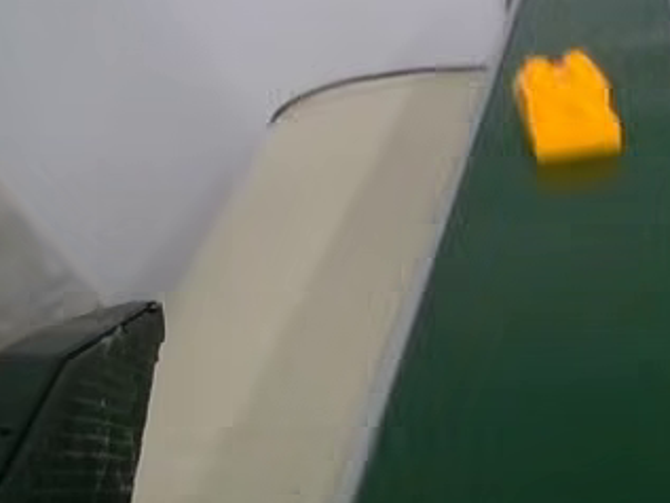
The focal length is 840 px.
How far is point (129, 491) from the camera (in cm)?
9.0
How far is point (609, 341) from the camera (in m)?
0.218
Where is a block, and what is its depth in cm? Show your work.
Location: (567, 106)
Edges: (523, 116), (612, 98)
Size in pixels = sqrt((612 - 523)^2 + (116 - 98)^2) = 91 px
Actual size: about 3.5 cm
Distance from the camera = focal length * actual size / size in pixels = 840 * 3.5 / 91 = 32.3 cm
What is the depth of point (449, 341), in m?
0.230
